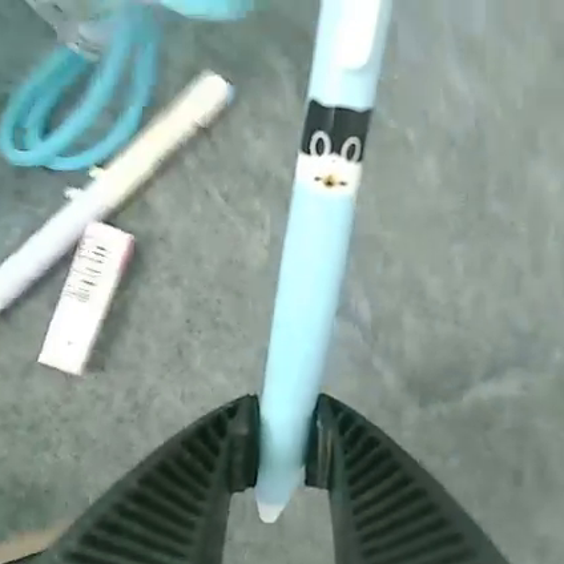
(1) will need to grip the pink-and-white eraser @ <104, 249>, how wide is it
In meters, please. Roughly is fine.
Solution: 0.02 meters, roughly.
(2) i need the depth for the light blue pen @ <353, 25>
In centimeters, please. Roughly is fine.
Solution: Roughly 9 centimeters from the viewpoint.
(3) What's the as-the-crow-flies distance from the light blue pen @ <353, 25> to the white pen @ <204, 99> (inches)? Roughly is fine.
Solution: Close to 7 inches.
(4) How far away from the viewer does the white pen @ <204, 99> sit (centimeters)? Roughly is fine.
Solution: Looks like 25 centimeters.
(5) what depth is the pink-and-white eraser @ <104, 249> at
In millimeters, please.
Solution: That's 231 millimeters.
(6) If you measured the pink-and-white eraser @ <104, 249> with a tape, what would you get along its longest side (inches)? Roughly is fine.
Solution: 2 inches.
